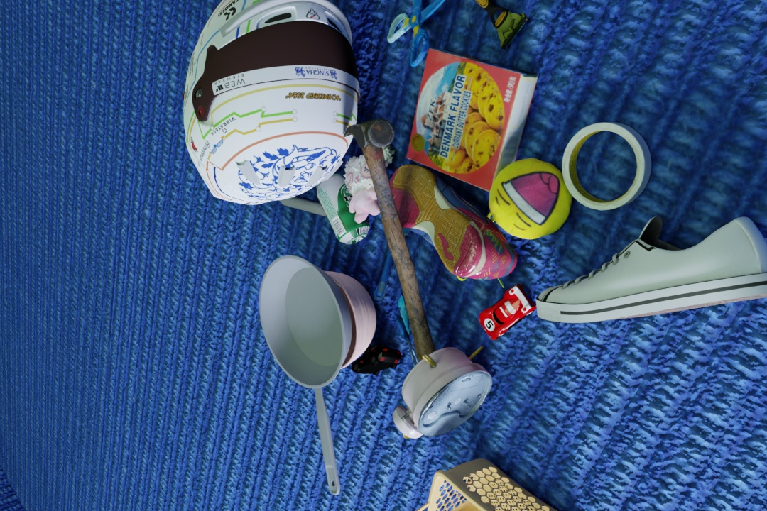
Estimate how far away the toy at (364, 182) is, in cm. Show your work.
Endpoints: (383, 147), (365, 220)
Physical size ≈ 10.7 cm
Size in the image = √((383 - 365)² + (220 - 147)²) = 75 px
Focal length ≈ 650 px
Depth = focal length · physical size / size in the image = 650 · 10.7 / 75 = 92.7 cm
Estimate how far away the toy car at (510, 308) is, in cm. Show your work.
Endpoints: (483, 328), (526, 295)
Physical size ≈ 6.8 cm
Size in the image = √((526 - 483)² + (328 - 295)²) = 54 px
Depth = focal length · physical size / size in the image = 650 · 6.8 / 54 = 81.9 cm
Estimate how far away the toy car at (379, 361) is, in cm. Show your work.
Endpoints: (351, 367), (400, 352)
Physical size ≈ 8.0 cm
Size in the image = √((400 - 351)² + (367 - 352)²) = 51 px
Depth = focal length · physical size / size in the image = 650 · 8.0 / 51 = 102.0 cm
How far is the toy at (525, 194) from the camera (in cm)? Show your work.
Endpoints: (488, 198), (572, 198)
Physical size ≈ 9.6 cm
Size in the image = 572 - 488 = 84 px
Depth = focal length · physical size / size in the image = 650 · 9.6 / 84 = 74.3 cm
